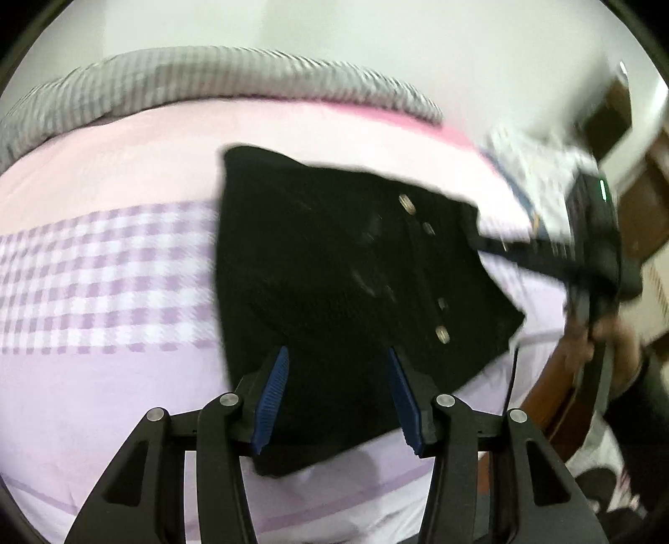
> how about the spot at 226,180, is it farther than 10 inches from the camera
no
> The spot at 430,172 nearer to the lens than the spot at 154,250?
no
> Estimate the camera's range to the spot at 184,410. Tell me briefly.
5 inches, roughly.
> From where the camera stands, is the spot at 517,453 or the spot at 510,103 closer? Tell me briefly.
The spot at 517,453 is closest.
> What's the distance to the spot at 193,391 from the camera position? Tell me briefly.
I'd estimate 6 inches.
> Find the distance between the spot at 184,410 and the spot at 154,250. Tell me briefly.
They're about 5 inches apart.
